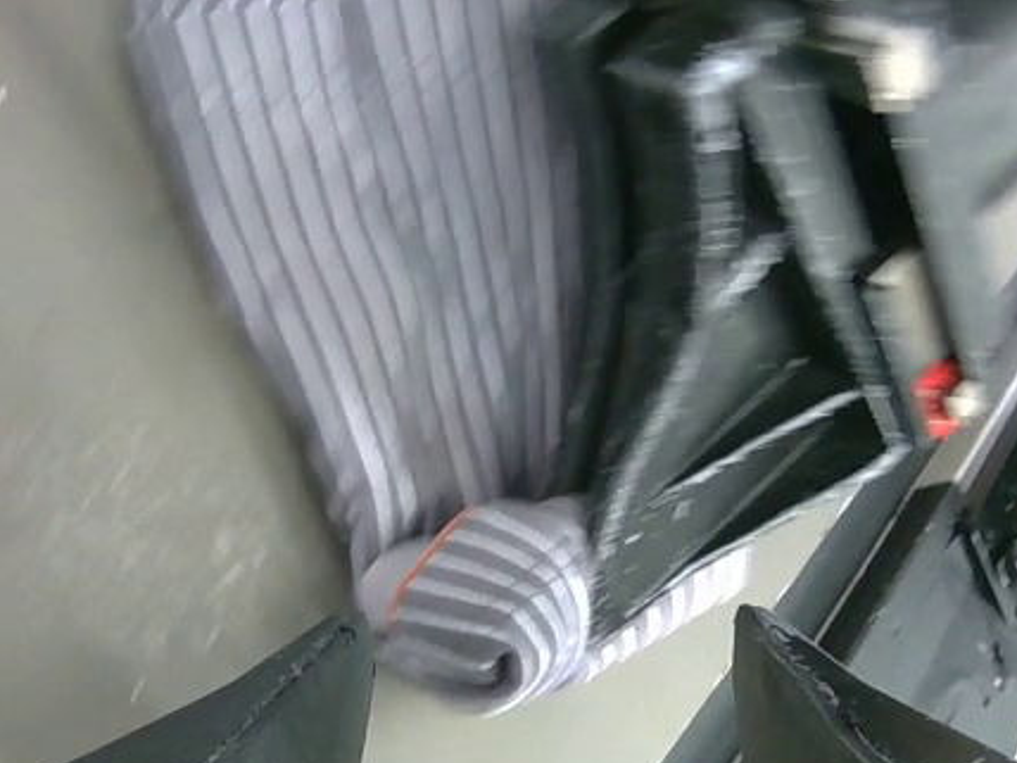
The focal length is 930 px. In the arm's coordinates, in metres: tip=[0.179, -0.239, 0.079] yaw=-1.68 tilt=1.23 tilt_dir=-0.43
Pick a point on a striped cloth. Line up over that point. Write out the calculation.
Striped cloth: at (364, 136)
Where the gripper would land: (402, 650)
Offset right in the image ~ -0.017 m
Offset up in the image ~ 0.106 m
Image right, in the arm's axes = (cos(yaw), sin(yaw)) = (cos(-1.68), sin(-1.68)) = (-0.109, -0.994)
Image up, in the arm's axes = (-sin(yaw), cos(yaw)) = (0.994, -0.109)
Move = offset right * image right + offset up * image up = -0.017 * (-0.109, -0.994) + 0.106 * (0.994, -0.109) = (0.107, 0.005) m
New position = tip + move = (0.179, -0.239) + (0.107, 0.005) = (0.286, -0.234) m
Length of the move = sqrt(0.107**2 + 0.005**2) = 0.107 m
Lined up already (within 0.02 m)? 0.107 >= 0.02, so no
